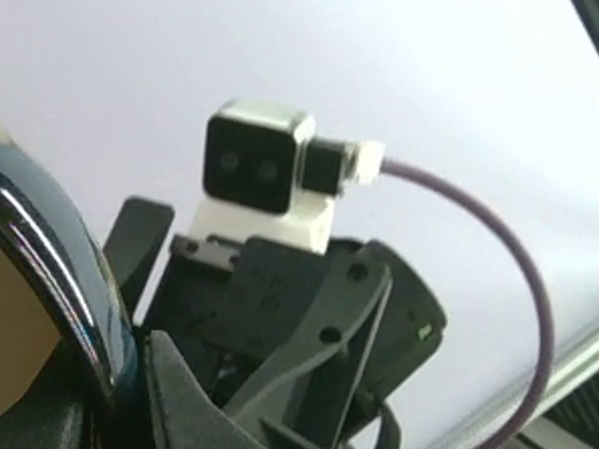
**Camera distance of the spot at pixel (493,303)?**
96 centimetres.

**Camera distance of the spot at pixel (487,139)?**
93 centimetres.

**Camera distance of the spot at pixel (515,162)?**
95 centimetres.

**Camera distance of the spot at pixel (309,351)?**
31 centimetres.

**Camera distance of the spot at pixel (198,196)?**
82 centimetres.

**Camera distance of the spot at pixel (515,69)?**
92 centimetres.

